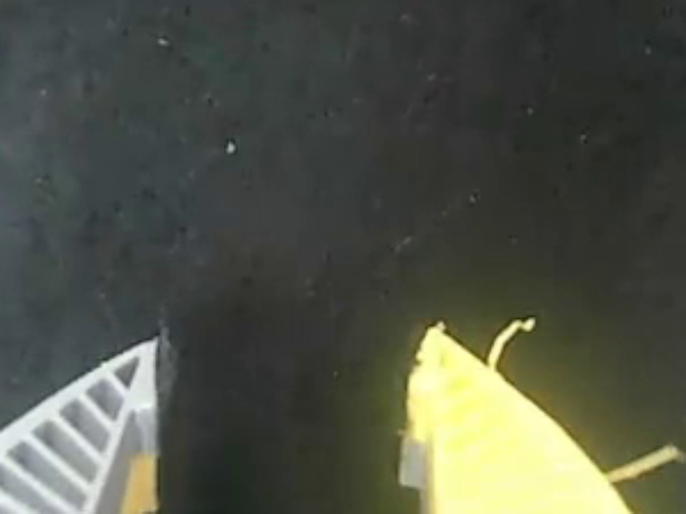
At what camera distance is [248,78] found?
15.4 cm

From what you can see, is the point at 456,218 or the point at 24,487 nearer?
the point at 24,487

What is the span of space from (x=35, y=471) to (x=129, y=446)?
0.040ft

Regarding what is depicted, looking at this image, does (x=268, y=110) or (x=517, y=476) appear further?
(x=268, y=110)

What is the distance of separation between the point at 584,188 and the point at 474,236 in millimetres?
20

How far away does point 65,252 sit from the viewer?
0.14 meters

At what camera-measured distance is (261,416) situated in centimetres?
14.9

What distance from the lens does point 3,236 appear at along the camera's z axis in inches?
5.60

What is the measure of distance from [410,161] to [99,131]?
47 mm

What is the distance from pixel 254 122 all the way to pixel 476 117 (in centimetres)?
3.5

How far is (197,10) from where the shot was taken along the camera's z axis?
15.3cm

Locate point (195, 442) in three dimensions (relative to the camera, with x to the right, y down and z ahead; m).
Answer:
(-0.021, 0.026, 0.146)

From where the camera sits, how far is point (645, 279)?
16.6 centimetres

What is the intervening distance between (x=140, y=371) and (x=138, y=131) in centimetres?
4.2

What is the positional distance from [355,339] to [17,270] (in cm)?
5.0

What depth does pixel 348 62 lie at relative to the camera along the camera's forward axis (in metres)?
0.16

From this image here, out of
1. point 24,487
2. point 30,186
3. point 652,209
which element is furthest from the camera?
point 652,209

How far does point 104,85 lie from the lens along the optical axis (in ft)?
0.48

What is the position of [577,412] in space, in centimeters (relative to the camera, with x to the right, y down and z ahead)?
(3.5, 2.3, 16.1)

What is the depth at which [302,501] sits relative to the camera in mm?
149

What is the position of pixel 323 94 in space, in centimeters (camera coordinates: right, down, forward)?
(-0.3, -2.4, 15.6)

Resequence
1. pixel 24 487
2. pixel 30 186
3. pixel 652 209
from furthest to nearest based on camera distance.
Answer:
pixel 652 209 → pixel 30 186 → pixel 24 487
